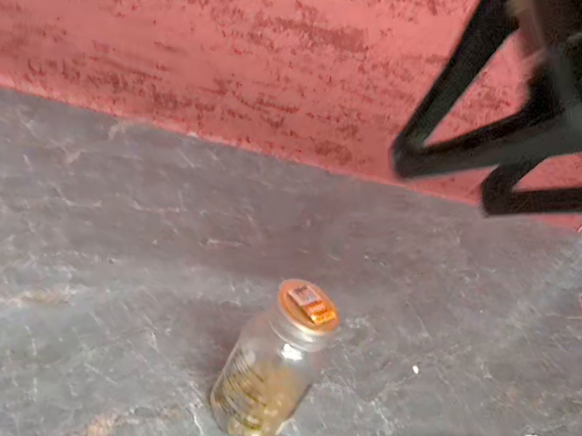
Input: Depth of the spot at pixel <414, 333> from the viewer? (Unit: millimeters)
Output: 529
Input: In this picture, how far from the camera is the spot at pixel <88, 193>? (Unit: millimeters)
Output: 478
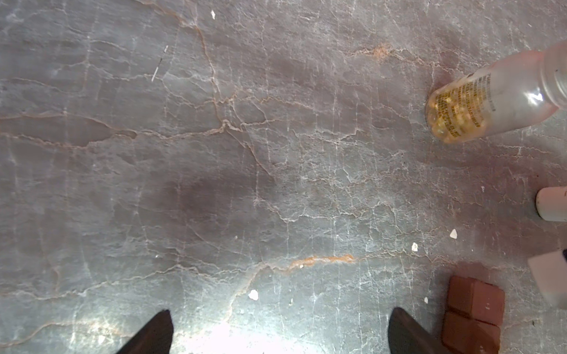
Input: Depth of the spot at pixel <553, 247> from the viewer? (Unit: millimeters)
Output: 286
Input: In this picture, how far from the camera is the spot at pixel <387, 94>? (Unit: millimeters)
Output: 224
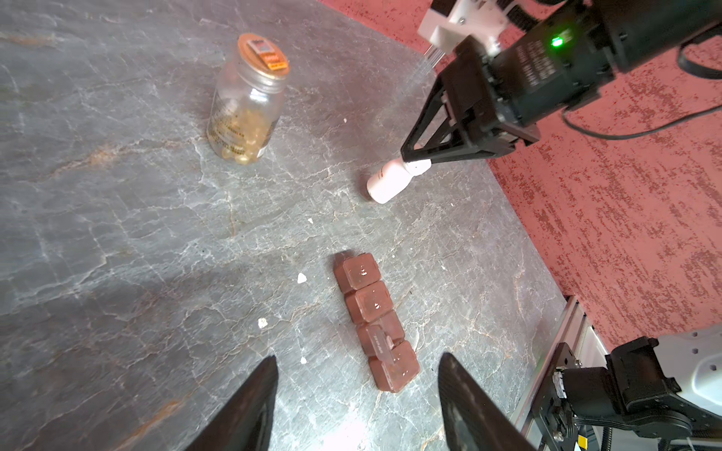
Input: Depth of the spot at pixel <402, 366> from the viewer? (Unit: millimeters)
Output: 228
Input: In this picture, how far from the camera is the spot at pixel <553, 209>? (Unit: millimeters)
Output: 626
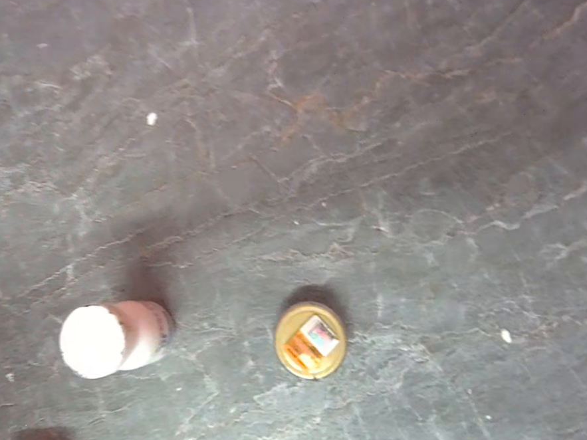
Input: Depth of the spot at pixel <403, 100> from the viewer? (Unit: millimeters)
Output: 276
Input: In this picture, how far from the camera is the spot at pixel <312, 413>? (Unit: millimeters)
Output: 249
